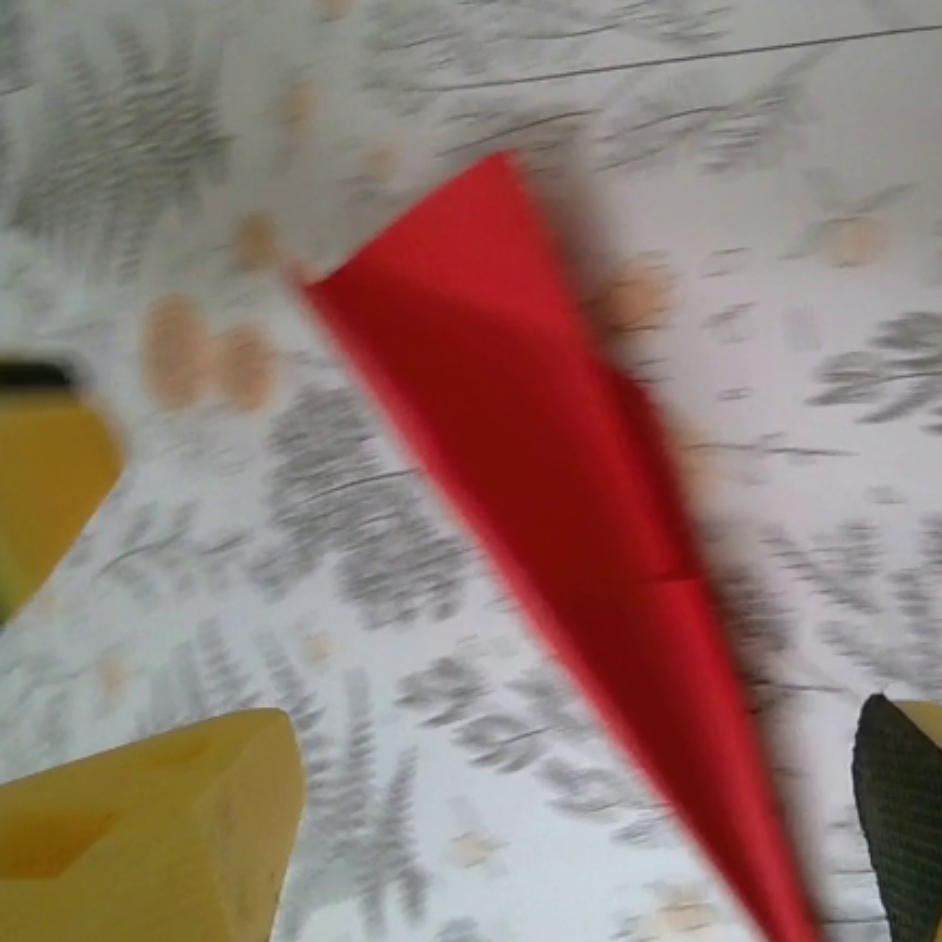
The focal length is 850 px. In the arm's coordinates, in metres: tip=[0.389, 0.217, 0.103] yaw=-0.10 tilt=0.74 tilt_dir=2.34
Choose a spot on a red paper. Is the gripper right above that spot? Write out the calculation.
Red paper: at (452, 313)
Going straight down, the gripper lands at: (837, 603)
Error right in the picture ≈ -0.084 m
Error up in the picture ≈ 0.063 m
Picture right, in the arm's axes = (cos(yaw), sin(yaw)) = (cos(-0.10), sin(-0.10)) = (0.995, -0.100)
Picture up, in the arm's axes = (-sin(yaw), cos(yaw)) = (0.100, 0.995)
Move = error right × picture right + error up × picture up = -0.084 × (0.995, -0.100) + 0.063 × (0.100, 0.995) = (-0.077, 0.071) m
Goal = tip + move = (0.389, 0.217) + (-0.077, 0.071) = (0.312, 0.288) m
Distance to move = √((-0.077)² + 0.071²) = 0.105 m
Lined up (within 0.02 m)? 0.105 ≥ 0.02, so no
